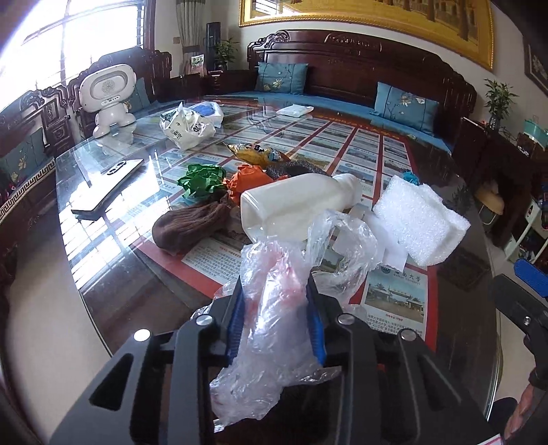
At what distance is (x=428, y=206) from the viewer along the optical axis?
14.8cm

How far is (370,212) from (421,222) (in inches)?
2.43

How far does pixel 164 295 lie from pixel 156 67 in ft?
7.410

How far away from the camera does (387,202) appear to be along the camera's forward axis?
188 millimetres

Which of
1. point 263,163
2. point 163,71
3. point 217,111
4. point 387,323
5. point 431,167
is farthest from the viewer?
point 163,71

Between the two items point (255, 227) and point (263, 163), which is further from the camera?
point (263, 163)

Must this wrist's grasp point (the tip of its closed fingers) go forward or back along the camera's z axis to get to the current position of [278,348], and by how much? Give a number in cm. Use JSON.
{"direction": "back", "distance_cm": 3.9}

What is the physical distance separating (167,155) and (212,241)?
10.70 inches

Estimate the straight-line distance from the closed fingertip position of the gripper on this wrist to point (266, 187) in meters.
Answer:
0.086

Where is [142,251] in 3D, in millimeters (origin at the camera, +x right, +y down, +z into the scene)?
(-141, 24, 191)

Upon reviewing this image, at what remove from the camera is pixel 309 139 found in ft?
1.440

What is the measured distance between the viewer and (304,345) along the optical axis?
94 mm

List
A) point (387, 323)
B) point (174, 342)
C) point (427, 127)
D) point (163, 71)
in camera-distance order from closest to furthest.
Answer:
point (174, 342) < point (387, 323) < point (427, 127) < point (163, 71)

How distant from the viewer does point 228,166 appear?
32.6 cm

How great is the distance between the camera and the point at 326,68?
1.364 meters

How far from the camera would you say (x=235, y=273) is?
0.592ft

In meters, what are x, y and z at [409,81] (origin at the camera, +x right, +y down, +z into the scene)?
(1.022, -1.123, 1.058)

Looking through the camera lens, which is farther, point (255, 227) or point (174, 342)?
point (255, 227)

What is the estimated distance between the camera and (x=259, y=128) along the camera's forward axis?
1.588 ft

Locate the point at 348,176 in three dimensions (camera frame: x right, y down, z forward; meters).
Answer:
(0.082, -0.058, 0.222)

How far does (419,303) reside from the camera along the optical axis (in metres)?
0.157

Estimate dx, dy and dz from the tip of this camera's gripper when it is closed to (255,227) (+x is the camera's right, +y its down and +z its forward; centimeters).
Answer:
(-1.6, -3.6, 4.7)

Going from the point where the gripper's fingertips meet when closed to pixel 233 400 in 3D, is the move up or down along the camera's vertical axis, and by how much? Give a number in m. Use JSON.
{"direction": "down", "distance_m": 0.058}

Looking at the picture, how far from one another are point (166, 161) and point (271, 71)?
1765 millimetres

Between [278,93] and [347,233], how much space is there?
1797mm

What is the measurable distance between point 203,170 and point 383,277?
247mm

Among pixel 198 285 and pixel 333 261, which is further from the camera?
pixel 333 261
